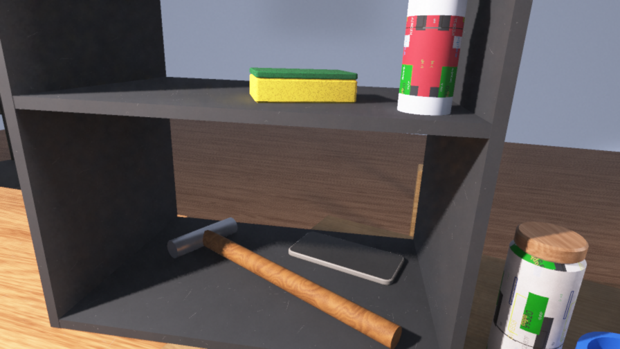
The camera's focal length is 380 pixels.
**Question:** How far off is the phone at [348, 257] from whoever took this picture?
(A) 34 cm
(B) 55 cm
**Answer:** B

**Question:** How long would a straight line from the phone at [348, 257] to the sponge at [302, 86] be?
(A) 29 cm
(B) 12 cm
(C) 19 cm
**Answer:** A

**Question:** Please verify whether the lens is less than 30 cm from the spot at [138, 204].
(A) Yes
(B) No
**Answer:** B

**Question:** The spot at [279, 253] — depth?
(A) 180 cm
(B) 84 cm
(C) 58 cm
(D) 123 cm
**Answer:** C

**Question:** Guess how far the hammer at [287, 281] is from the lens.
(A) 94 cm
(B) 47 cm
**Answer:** B

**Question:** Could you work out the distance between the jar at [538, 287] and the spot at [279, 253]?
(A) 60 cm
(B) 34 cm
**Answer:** B

